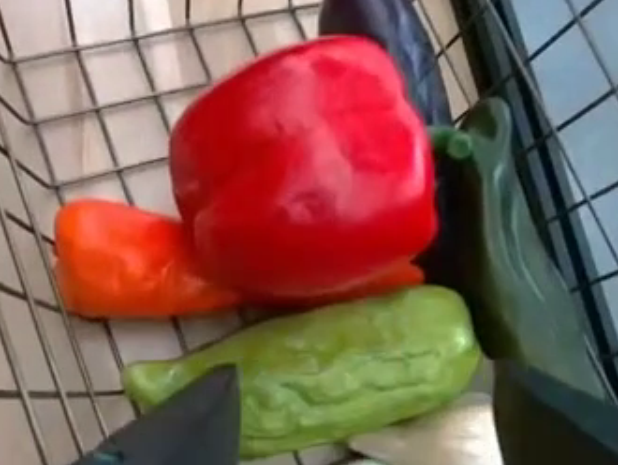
[request] Which half of the frame is the better place to drop a tool that must not touch the orange carrot, right or left?
[reply] right
[request] Turning the camera which way, right or left, would fail to move the orange carrot toward the centre of the frame?
[reply] right
